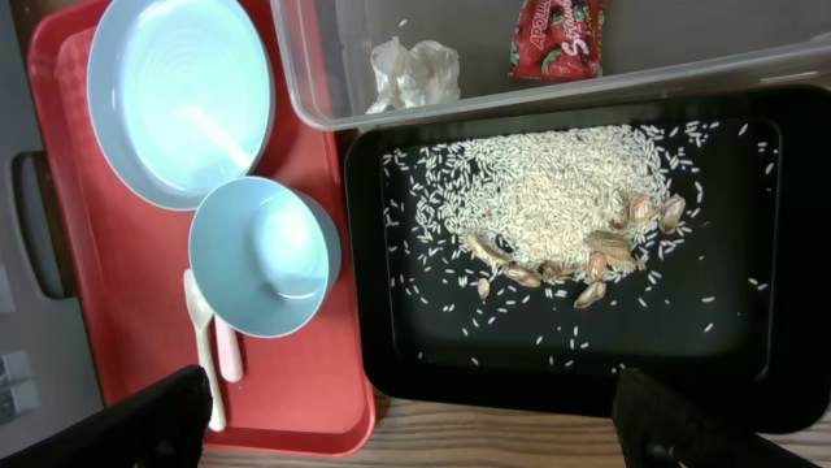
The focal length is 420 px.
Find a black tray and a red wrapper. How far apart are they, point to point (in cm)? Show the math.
Black tray: pixel (736, 365), depth ≈ 26.4 cm
Red wrapper: pixel (558, 38), depth ≈ 25.6 cm
Difference in the image plane ≈ 23.4 cm
Depth difference = 26.4 - 25.6 = 0.8 cm
Total distance = sqrt(difference in the image plane^2 + depth difference^2) = sqrt(23.4^2 + 0.8^2) = 23.4 cm
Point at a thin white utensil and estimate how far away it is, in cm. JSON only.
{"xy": [203, 346], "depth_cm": 38.6}
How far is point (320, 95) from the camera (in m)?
0.23
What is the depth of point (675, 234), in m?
0.26
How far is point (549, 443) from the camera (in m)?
0.31
